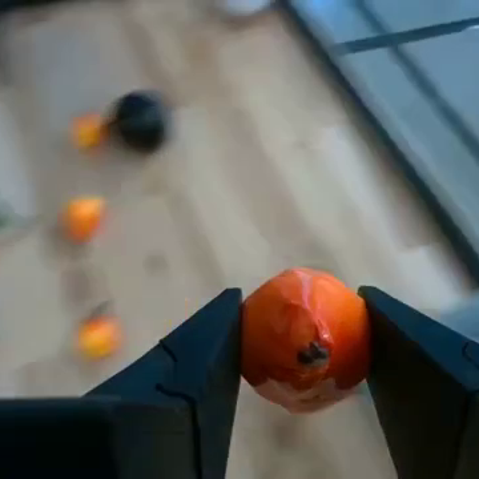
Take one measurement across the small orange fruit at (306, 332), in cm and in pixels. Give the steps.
Physical span ~ 3.1 cm
Opposite edges: (306, 268), (306, 413)
Apparent span = 413 - 268 = 145 px
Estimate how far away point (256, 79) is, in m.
0.51
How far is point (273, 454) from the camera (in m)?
0.33
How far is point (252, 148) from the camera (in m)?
0.46
